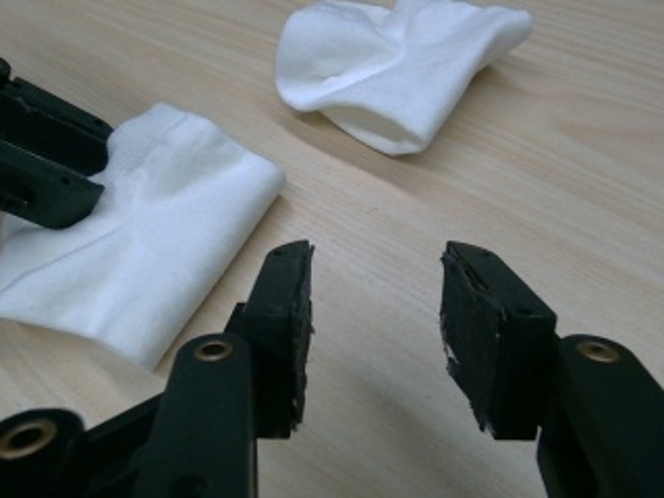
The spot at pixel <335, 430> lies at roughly 128 mm from the camera.
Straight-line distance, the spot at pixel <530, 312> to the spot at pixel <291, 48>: 154 mm.
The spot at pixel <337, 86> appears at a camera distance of 188 mm.
